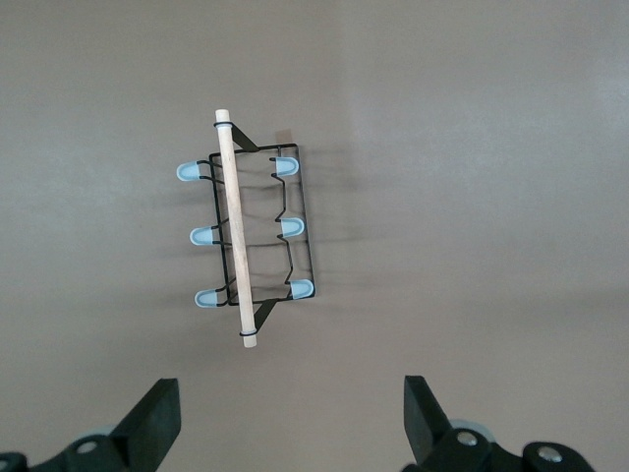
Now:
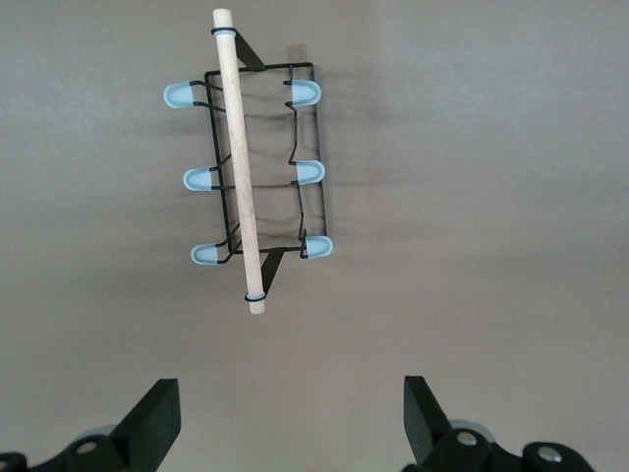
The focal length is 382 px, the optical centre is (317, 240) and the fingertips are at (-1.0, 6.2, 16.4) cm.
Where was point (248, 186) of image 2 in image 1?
[242, 239]
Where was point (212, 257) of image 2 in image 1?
[212, 300]
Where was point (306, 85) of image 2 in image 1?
[286, 160]
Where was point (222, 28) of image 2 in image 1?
[222, 122]
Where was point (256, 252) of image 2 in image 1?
[248, 293]
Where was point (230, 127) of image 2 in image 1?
[227, 193]
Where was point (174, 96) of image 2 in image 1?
[184, 172]
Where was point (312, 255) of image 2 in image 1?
[296, 296]
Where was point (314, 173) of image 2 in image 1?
[296, 228]
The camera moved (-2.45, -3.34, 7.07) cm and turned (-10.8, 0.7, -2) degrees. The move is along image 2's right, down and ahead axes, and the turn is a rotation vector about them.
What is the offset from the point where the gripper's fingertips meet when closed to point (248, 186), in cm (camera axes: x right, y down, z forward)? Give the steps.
Same point in image 1: (242, 239)
Lens distortion: small
Corrected for the turn = (242, 239) rotated by (10.8, -0.7, 2) degrees = (237, 163)
Disparity in y = 163 − 186 = -23 px
Pixels from centre = 163 − 240 = -77 px
Depth = (focal length × move down − pixels from centre × move ahead) / disparity = (382 × (-3.34) − (-77) × 7.07) / (-23) = (-1275.88 − (-544.39)) / (-23) = -731.49 / (-23) = 31.8 cm
Right of the camera = (x − centre x) × depth / focal length = (248 − 317) × 31.8 / 382 = -5.7 cm
Down from the camera = (y − centre y) × depth / focal length = (186 − 240) × 31.8 / 382 = -4.5 cm
From the fingertips = (right, down, depth) − fingertips = (-5.7, -4.5, 31.8) − (-1.0, 6.2, 16.4) = (-4.7, -10.7, 15.4) cm
Would the fingertips close on that exact spot? no
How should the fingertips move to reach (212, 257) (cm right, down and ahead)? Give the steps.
Same point in image 1: (212, 300)
Lens distortion: small
Corrected for the turn = (212, 300) rotated by (10.8, -0.7, 2) degrees = (207, 224)
Disparity in y = 224 − 257 = -33 px
Pixels from centre = 224 − 240 = -16 px
Depth = (focal length × move down − pixels from centre × move ahead) / disparity = (382 × (-3.34) − (-16) × 7.07) / (-33) = (-1275.88 − (-113.12)) / (-33) = -1162.76 / (-33) = 35.2 cm
Right of the camera = (x − centre x) × depth / focal length = (212 − 317) × 35.2 / 382 = -9.7 cm
Down from the camera = (y − centre y) × depth / focal length = (257 − 240) × 35.2 / 382 = 1.6 cm
From the fingertips = (right, down, depth) − fingertips = (-9.7, 1.6, 35.2) − (-1.0, 6.2, 16.4) = (-8.7, -4.6, 18.8) cm
Would the fingertips close on that exact spot? no
